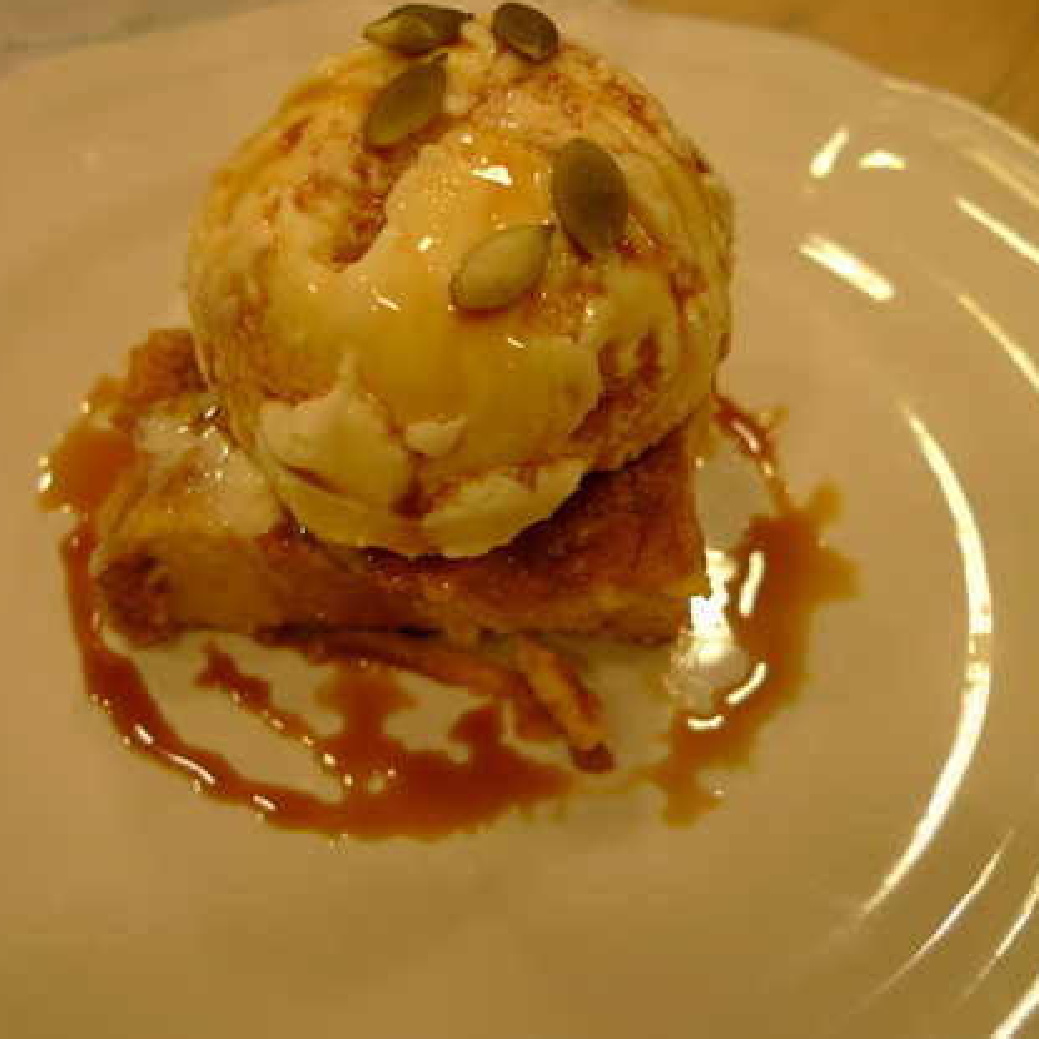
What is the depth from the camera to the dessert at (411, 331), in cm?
14.6
